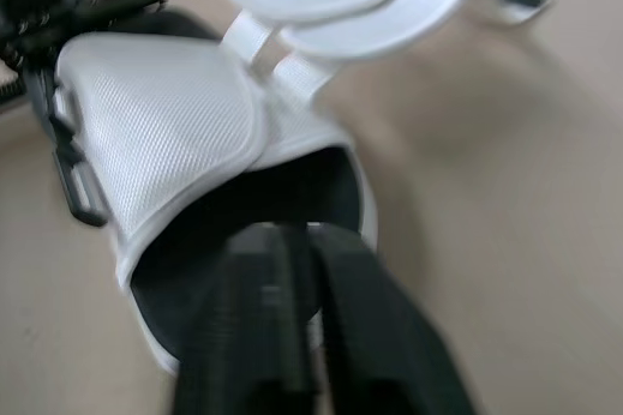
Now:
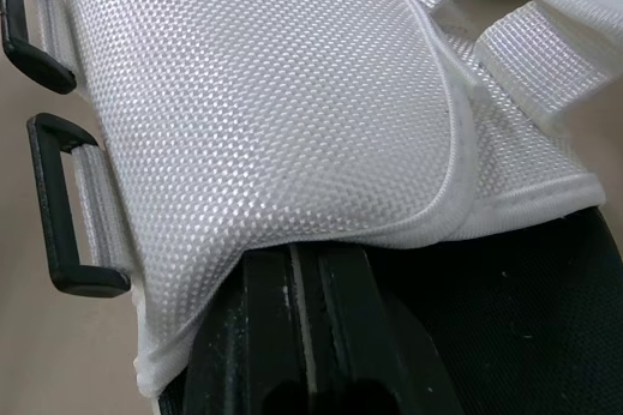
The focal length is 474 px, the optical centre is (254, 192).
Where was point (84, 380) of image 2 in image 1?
[129, 326]
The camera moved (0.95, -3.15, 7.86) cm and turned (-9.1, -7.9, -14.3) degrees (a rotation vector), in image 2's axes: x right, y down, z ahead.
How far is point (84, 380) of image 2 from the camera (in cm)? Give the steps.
Match in image 1: (129, 326)
Lens distortion: small
Corrected for the turn = (129, 326) rotated by (9.1, 7.9, 14.3) degrees = (180, 221)
Shift in y = 221 - 380 = -159 px
Pixels from centre = 221 - 192 = 29 px
Depth = (focal length * move down - pixels from centre * move ahead) / shift = (474 * (-3.15) - 29 * 7.86) / (-159) = (-1493.1 - 227.94) / (-159) = -1721.04 / (-159) = 10.8 cm
